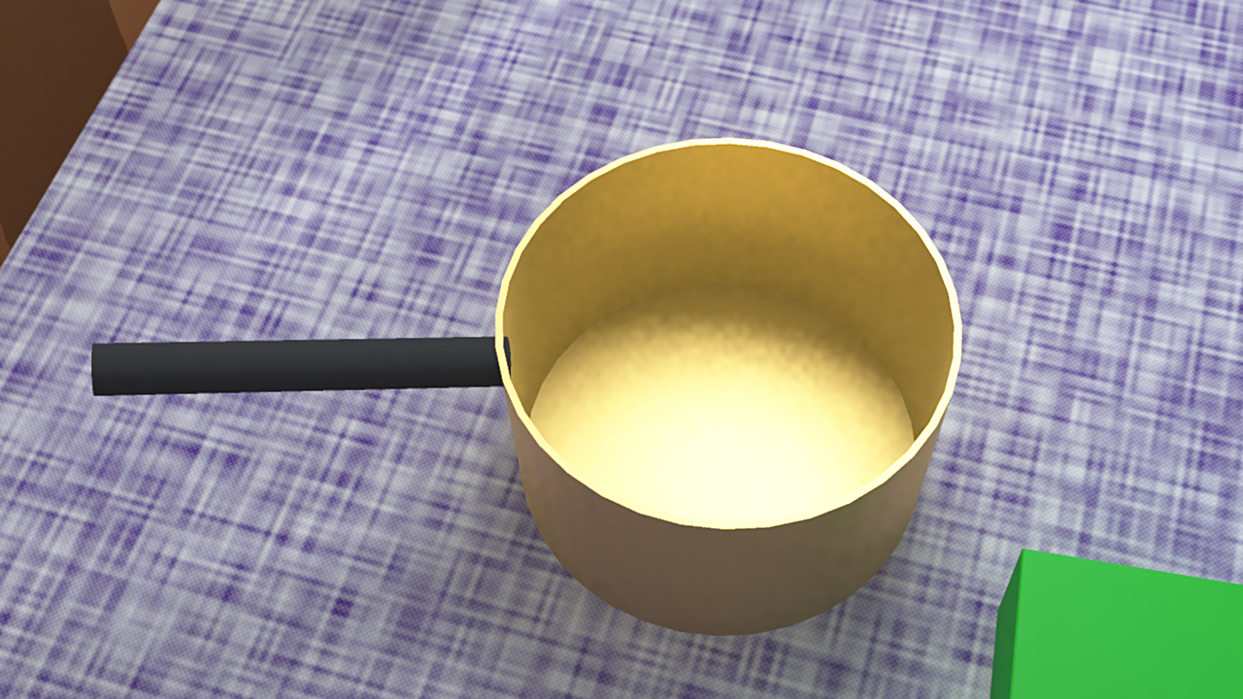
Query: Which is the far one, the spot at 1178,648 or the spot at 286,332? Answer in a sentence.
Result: Out of the spot at 1178,648 and the spot at 286,332, the one further from the camera is the spot at 286,332.
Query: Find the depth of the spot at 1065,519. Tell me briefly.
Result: The spot at 1065,519 sits 0.828 metres from the camera.
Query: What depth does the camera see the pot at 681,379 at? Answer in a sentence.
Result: The pot at 681,379 has a depth from the camera of 0.869 metres.
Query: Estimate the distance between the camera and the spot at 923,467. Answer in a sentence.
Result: The estimated depth of the spot at 923,467 from the camera is 0.762 metres.
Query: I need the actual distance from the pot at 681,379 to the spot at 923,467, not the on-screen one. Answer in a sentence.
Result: The straight-line distance between the pot at 681,379 and the spot at 923,467 is 0.152 metres.
